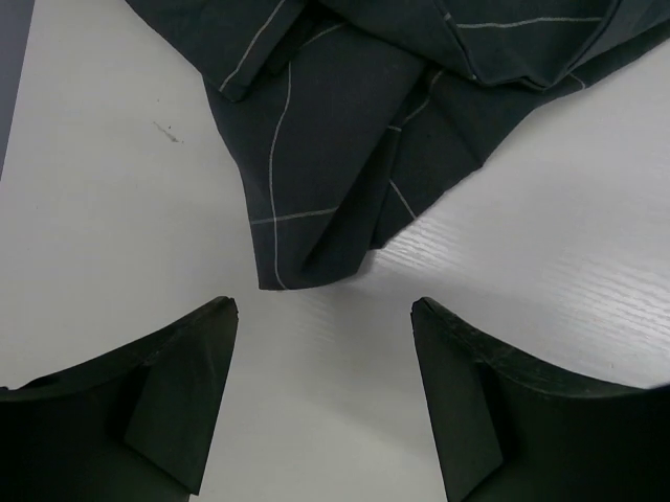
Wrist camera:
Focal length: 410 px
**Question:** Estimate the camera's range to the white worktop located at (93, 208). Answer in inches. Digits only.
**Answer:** 9.7

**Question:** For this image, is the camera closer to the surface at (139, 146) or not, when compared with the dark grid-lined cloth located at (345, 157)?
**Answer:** nope

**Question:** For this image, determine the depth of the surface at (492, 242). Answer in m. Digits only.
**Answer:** 0.176

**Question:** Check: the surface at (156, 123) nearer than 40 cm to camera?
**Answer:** yep

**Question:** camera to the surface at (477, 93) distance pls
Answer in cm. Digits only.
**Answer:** 16.2

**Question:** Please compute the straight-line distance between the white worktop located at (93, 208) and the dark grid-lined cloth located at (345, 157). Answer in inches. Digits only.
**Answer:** 6.8

